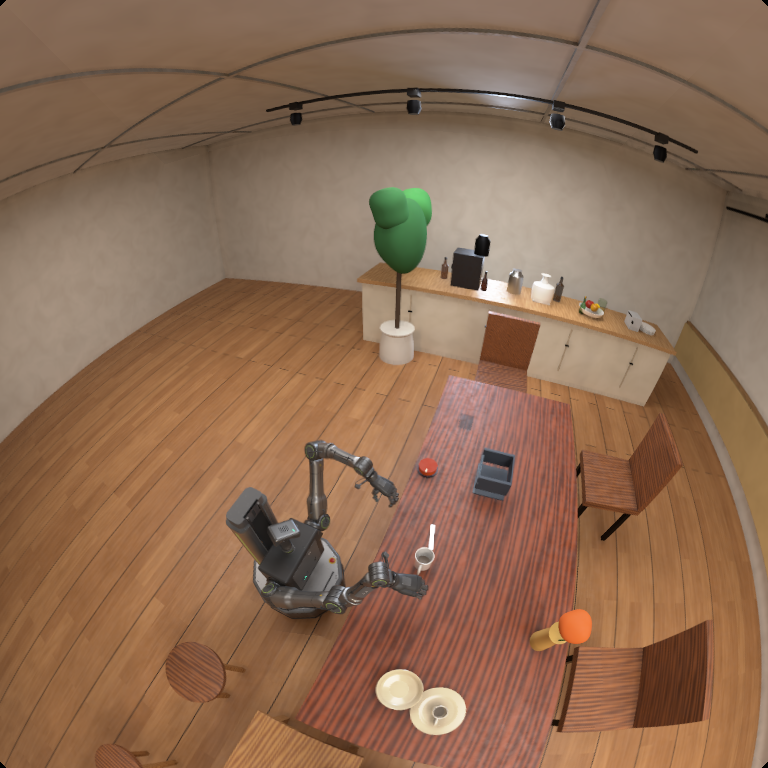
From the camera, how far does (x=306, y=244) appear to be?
5675 mm

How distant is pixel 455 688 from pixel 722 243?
6120mm

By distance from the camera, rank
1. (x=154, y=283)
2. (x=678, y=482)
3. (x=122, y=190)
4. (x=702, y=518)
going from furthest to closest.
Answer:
(x=154, y=283), (x=122, y=190), (x=678, y=482), (x=702, y=518)

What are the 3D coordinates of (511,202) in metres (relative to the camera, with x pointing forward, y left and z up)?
(4.028, -1.885, 2.683)

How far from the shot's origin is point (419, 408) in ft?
10.988

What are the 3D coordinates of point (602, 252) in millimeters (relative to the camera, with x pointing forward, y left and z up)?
(3867, -3315, 1995)

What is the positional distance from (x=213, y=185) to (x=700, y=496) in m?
9.628

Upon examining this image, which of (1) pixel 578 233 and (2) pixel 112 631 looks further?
(1) pixel 578 233

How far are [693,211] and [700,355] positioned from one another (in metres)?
2.208

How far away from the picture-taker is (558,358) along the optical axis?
3523 mm

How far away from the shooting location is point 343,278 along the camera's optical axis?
5.849 m

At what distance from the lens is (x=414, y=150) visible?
4.043 metres

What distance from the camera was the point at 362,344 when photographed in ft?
14.272

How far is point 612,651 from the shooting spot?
999 mm

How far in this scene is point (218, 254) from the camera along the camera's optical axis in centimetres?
643.0

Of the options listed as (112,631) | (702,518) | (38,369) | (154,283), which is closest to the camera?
(112,631)

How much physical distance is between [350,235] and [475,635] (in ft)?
18.669

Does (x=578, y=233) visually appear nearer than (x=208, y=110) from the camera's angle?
No

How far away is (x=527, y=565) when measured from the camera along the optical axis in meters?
1.297

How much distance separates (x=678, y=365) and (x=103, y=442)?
847.9 cm

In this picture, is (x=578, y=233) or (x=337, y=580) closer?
(x=337, y=580)

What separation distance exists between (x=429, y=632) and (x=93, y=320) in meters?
6.328

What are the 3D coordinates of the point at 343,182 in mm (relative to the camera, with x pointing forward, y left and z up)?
(4720, 683, 3396)
